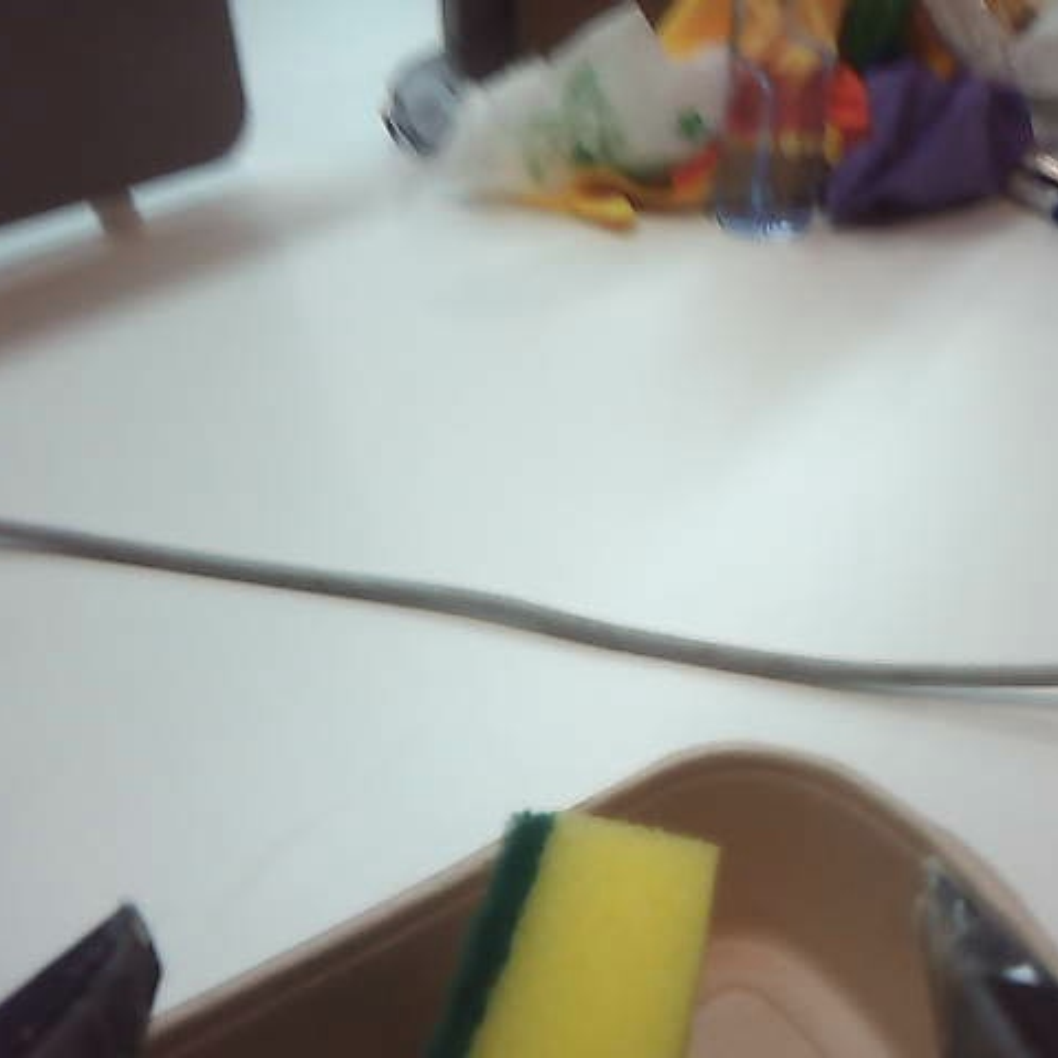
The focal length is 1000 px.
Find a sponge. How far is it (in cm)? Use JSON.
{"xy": [583, 948], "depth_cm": 12.9}
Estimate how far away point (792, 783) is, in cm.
22.7
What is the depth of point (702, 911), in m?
0.136
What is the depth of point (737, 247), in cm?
60.7
